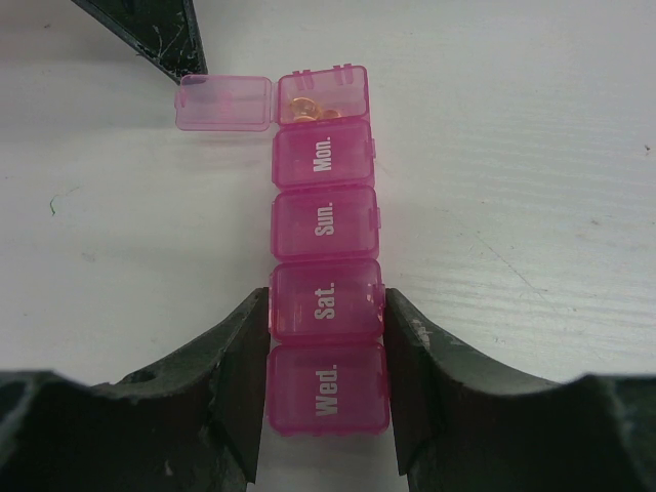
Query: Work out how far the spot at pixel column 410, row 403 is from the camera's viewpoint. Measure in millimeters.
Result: roughly 98 mm
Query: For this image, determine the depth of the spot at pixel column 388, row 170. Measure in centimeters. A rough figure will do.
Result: roughly 17 cm
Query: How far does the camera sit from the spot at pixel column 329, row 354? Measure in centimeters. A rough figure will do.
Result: roughly 13 cm
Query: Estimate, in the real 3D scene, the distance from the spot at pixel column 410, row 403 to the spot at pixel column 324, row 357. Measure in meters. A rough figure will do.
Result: roughly 0.04 m
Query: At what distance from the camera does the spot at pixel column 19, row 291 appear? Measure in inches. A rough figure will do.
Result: roughly 7 in
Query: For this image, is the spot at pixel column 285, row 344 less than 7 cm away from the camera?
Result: no
